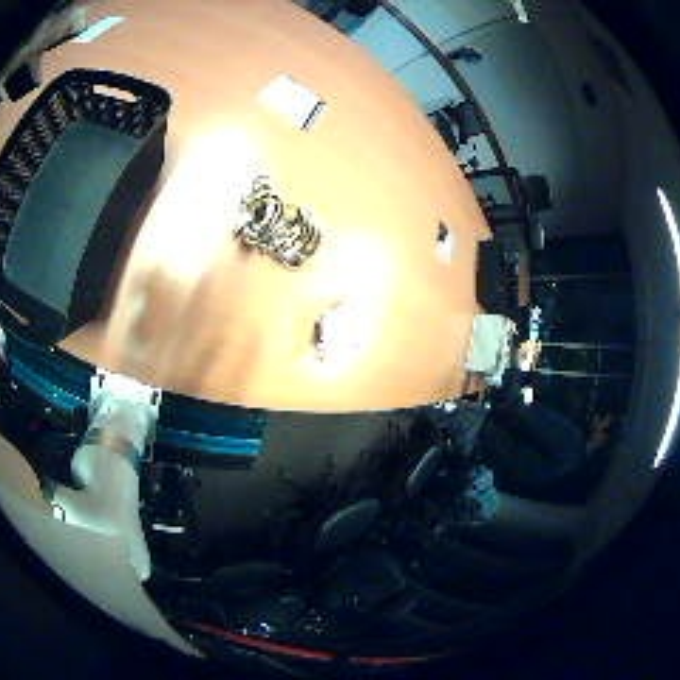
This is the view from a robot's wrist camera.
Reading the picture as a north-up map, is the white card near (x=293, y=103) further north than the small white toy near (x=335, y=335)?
Yes

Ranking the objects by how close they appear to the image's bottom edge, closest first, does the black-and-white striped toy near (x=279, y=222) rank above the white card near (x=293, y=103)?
Yes

